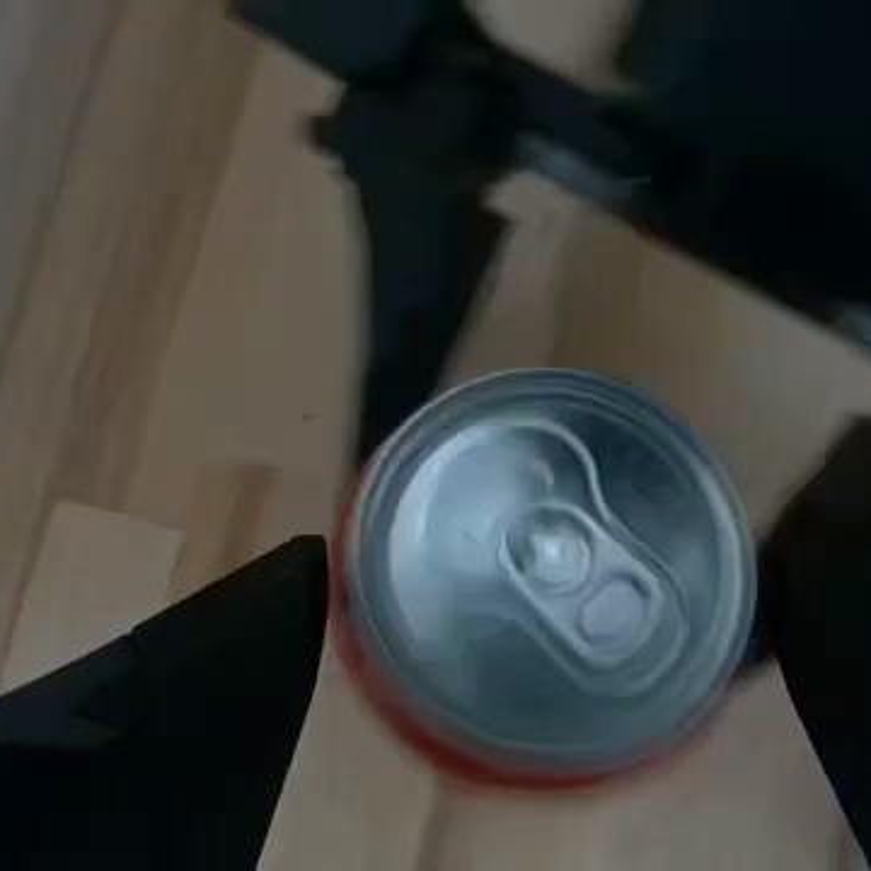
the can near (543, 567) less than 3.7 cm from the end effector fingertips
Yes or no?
Yes.

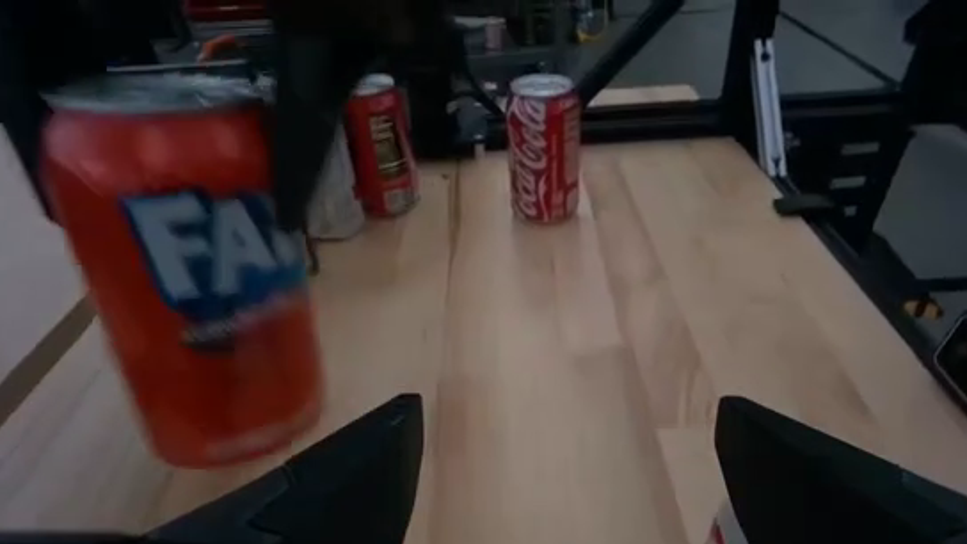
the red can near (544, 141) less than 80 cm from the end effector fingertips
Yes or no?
Yes.

